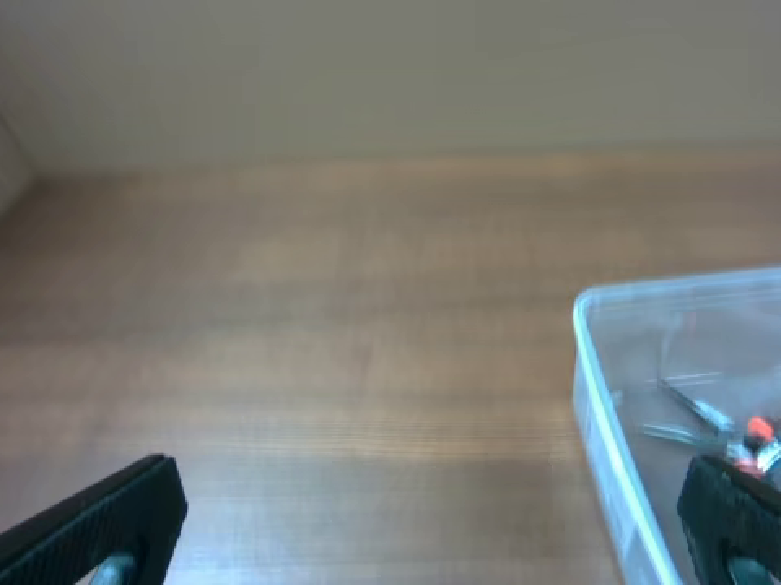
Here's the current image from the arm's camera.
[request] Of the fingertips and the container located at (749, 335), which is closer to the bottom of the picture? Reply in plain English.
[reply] The fingertips are closer to the bottom edge than the container located at (749, 335).
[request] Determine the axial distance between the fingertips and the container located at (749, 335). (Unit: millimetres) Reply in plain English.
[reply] The forward distance from the fingertips along the gripper's pointing direction to the container located at (749, 335) is 252 millimeters.
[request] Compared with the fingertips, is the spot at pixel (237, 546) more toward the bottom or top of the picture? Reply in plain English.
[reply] The spot at pixel (237, 546) is nearer the bottom of the picture than the fingertips.
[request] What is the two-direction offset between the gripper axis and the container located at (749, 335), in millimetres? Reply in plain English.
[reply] The alignment correction needed for the container located at (749, 335) in the gripper frame is 222 millimeters to the right and 118 millimeters down.
